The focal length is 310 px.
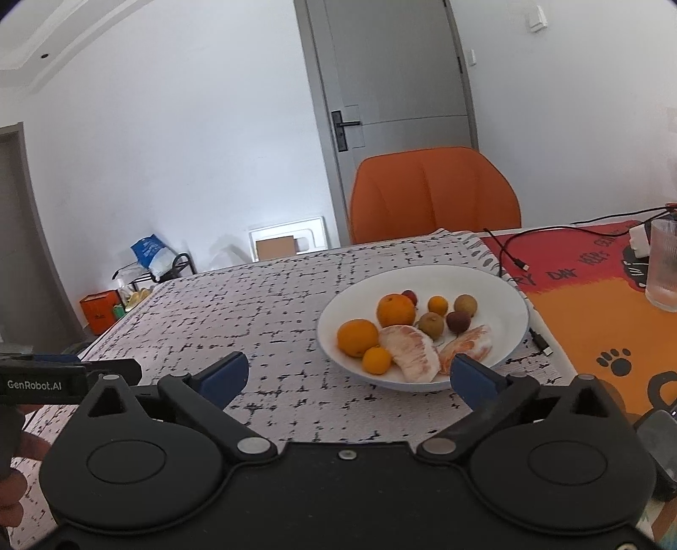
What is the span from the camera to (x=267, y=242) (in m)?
1.83

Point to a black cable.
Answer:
[507,250]

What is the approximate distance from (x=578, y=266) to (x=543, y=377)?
0.27m

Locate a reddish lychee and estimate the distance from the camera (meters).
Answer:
(458, 321), 0.295 meters

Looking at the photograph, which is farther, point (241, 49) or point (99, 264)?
point (99, 264)

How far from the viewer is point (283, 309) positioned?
1.370 feet

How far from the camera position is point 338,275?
494 mm

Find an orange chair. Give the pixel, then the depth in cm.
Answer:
[431, 195], 84.2 cm

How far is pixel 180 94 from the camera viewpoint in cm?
150.0

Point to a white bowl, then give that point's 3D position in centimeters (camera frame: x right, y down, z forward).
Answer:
[503,296], at (16.1, 1.7, 30.0)

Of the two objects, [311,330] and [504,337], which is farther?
[311,330]

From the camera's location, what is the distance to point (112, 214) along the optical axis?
5.957ft

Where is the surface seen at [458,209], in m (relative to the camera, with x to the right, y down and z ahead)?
(0.308, -0.195, 0.827)

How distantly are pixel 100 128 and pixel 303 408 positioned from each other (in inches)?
97.80

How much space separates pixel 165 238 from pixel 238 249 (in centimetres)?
56.3

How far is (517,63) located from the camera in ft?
2.95

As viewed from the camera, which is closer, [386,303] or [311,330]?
[386,303]

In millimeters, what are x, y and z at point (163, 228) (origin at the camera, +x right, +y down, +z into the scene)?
(-1246, -346, 1865)

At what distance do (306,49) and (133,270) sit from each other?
1.78m

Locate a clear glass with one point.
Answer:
[664,266]

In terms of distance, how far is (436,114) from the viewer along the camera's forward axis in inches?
60.59

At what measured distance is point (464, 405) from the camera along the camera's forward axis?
0.740ft
